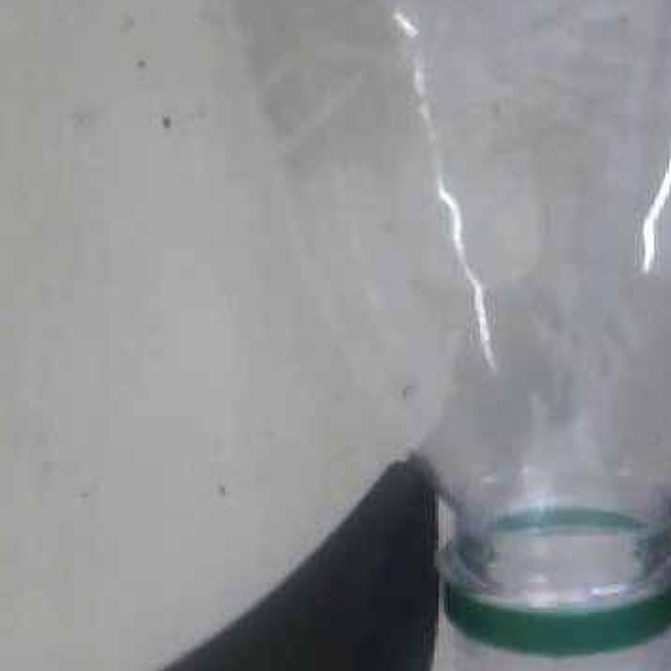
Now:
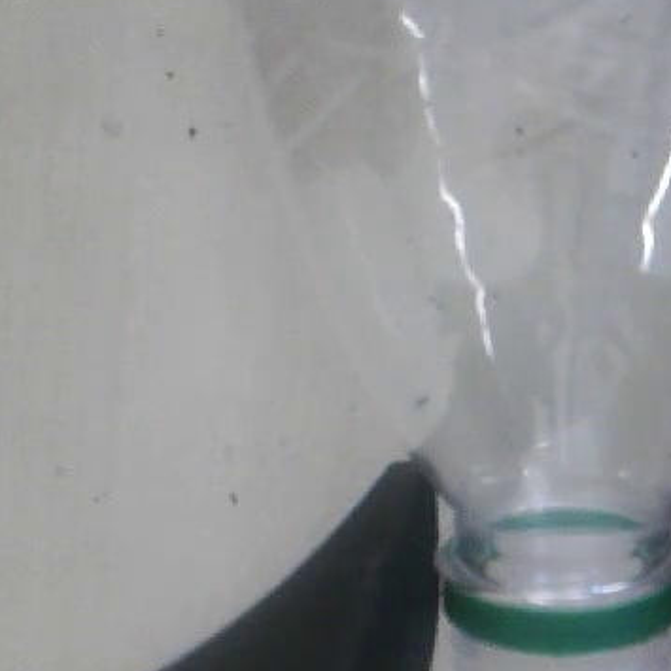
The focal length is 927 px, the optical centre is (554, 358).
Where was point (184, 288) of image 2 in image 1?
[163, 280]
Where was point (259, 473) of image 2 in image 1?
[246, 465]
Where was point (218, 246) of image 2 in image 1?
[196, 237]
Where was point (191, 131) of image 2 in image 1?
[165, 121]
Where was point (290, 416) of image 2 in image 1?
[274, 407]
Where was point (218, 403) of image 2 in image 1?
[202, 396]
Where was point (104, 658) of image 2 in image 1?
[99, 653]
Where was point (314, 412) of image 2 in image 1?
[299, 403]
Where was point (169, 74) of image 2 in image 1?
[140, 64]
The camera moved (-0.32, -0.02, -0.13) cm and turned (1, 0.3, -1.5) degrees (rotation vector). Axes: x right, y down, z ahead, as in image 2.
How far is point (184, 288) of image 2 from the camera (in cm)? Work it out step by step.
Same point in image 1: (163, 280)
Lens distortion: small
Without the rotation = (163, 280) rotated by (-1, -0.3, 1.5) degrees = (160, 286)
Disparity in x = 160 - 184 = -24 px
Pixels from centre = 160 - 554 = -394 px
Depth = (focal length * move right - pixels from centre * move ahead) / disparity = (927 * (-0.32) - (-394) * (-0.13)) / (-24) = (-296.64 - 51.22) / (-24) = -347.86 / (-24) = 14.5 cm
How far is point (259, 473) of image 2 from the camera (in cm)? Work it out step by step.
Same point in image 1: (246, 465)
Lens distortion: small
Without the rotation = (246, 465) rotated by (-1, -0.3, 1.5) degrees = (237, 473)
Disparity in x = 237 - 259 = -22 px
Pixels from centre = 237 - 554 = -317 px
Depth = (focal length * move right - pixels from centre * move ahead) / disparity = (927 * (-0.32) - (-317) * (-0.13)) / (-22) = (-296.64 - 41.21) / (-22) = -337.85 / (-22) = 15.4 cm
